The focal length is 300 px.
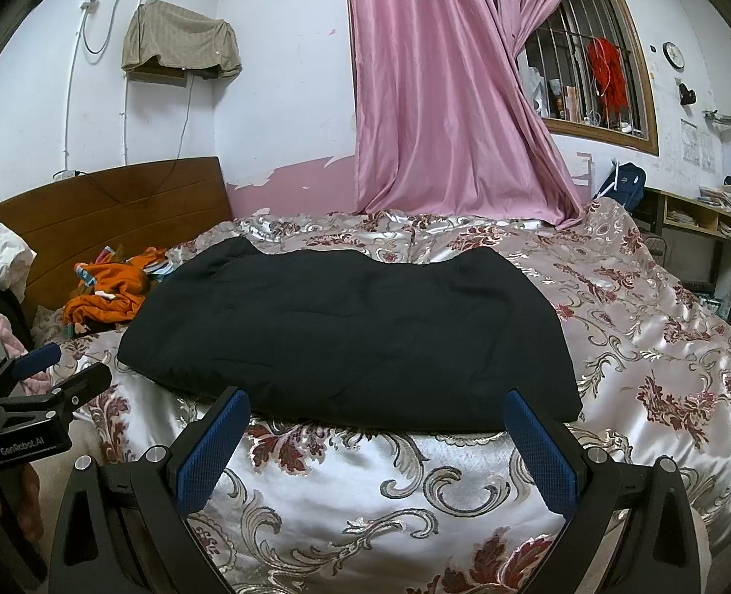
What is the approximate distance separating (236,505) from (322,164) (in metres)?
1.572

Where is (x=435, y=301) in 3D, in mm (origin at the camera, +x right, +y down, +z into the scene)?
(73, 4, 312)

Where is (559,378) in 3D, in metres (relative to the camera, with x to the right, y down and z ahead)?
(0.172, 0.072, 0.223)

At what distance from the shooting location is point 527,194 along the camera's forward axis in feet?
3.925

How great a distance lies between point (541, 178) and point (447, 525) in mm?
1429

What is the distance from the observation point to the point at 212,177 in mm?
1492

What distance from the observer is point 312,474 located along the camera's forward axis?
24.6cm

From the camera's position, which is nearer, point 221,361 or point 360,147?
point 221,361

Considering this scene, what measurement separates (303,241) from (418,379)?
0.695m

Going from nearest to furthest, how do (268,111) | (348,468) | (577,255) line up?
(348,468)
(577,255)
(268,111)

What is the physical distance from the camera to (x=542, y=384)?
22.1 centimetres

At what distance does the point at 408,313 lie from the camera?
294 millimetres

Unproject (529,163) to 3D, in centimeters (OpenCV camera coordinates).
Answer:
(74.6, -61.7, 114.7)

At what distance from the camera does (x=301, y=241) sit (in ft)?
2.861

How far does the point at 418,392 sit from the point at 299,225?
1203 millimetres

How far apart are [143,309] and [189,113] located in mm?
1588

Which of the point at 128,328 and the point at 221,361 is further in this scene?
the point at 128,328

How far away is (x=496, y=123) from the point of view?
1.109 metres

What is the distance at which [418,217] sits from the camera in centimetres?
120.4

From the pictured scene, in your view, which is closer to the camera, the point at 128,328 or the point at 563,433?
the point at 563,433

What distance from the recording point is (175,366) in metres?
0.277

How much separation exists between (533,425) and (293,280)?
12.62 inches

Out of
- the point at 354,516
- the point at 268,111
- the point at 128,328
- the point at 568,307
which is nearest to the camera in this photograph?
the point at 354,516
